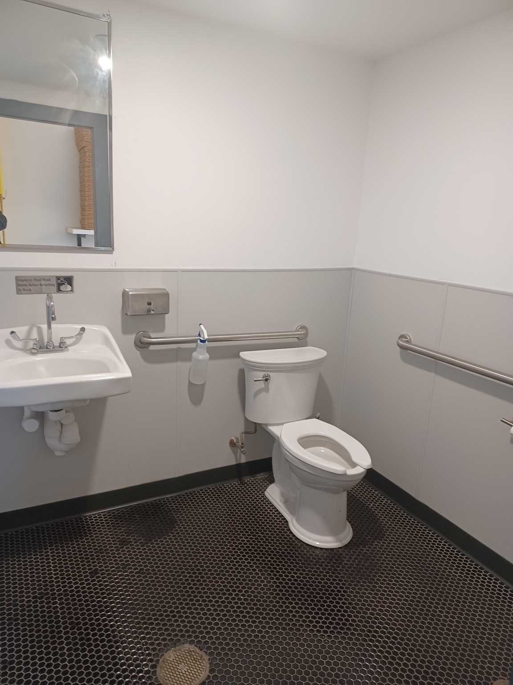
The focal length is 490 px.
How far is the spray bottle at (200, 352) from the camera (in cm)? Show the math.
Edges: (203, 325), (195, 384)
Real size: about 29.8 cm
Size in pixels = sqrt((203 - 195)^2 + (384 - 325)^2) = 60 px
Depth = focal length * real size / size in pixels = 490 * 29.8 / 60 = 243.4 cm
